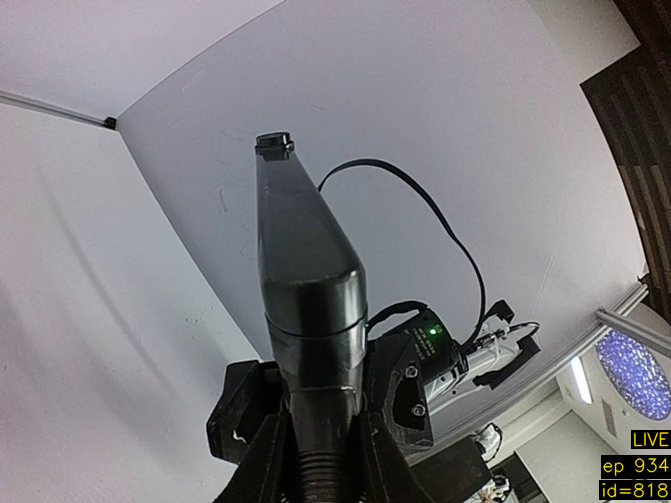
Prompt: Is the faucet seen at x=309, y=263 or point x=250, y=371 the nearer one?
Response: The faucet seen at x=309, y=263 is nearer.

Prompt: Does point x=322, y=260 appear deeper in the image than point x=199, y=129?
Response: no

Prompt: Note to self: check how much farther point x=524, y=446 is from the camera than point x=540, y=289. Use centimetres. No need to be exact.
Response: About 355 cm further away.

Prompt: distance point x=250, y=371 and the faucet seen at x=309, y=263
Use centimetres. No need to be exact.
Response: The distance is about 13 cm.

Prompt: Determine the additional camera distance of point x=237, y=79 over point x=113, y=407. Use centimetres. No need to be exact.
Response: Point x=237, y=79 sits 37 cm further back.

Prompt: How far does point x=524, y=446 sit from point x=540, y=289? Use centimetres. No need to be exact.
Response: Somewhere around 528 cm.

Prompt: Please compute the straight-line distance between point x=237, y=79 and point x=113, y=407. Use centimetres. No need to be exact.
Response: Estimated: 62 cm.

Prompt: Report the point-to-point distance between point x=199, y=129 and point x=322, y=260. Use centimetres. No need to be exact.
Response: roughly 69 cm

